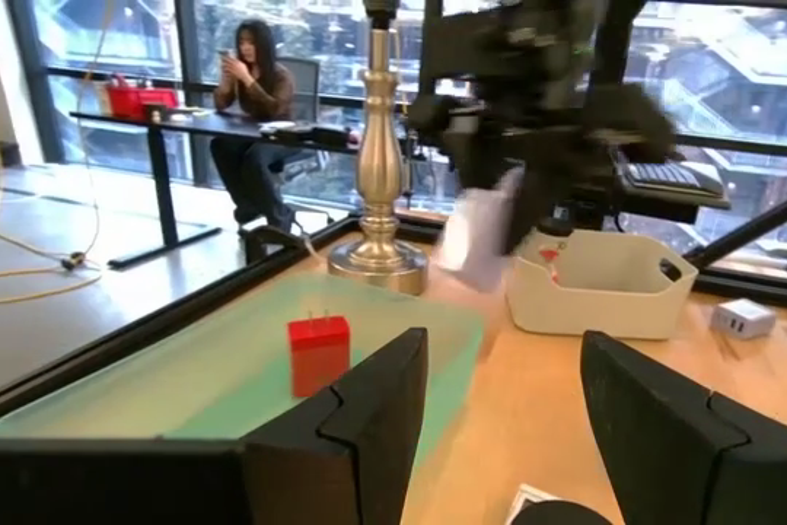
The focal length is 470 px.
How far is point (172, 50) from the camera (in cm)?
336.4
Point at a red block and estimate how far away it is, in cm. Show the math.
Location: (319, 336)
Endpoints: (291, 358), (348, 355)
Apparent size = sqrt((348 - 291)**2 + (358 - 355)**2) = 57 px
True size ~ 4.4 cm
Distance = focal length * true size / apparent size = 470 * 4.4 / 57 = 36.3 cm
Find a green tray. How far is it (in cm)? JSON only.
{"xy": [200, 387], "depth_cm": 36.5}
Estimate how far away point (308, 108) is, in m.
3.068
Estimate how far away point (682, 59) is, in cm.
298.5
